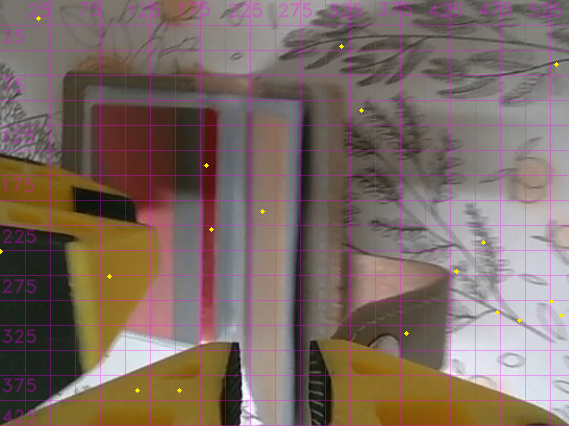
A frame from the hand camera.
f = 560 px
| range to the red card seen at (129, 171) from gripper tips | 13 centimetres |
